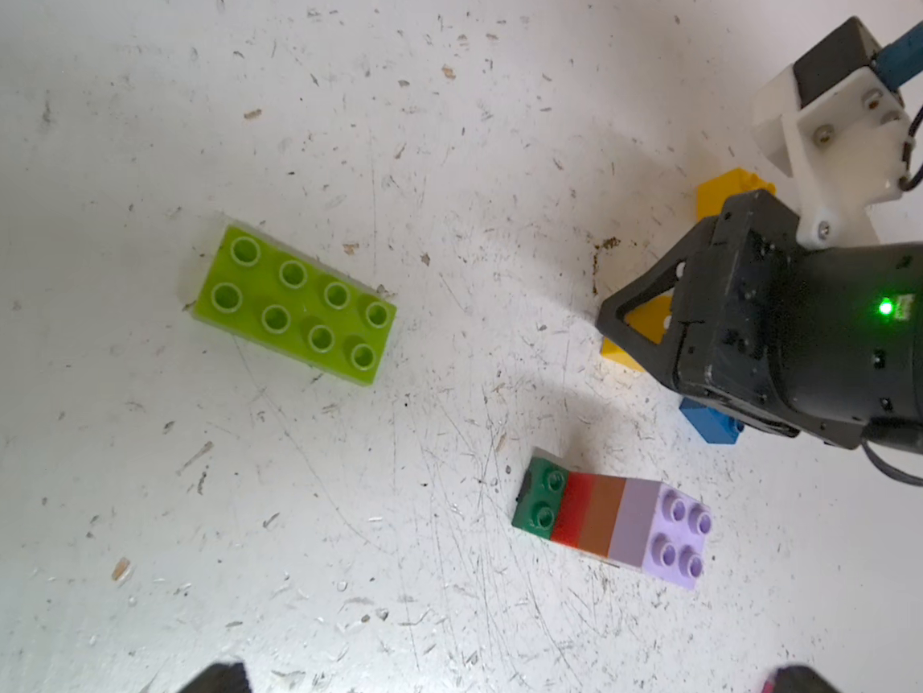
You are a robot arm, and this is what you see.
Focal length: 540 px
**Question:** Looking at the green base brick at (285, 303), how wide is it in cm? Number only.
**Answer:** 3.2

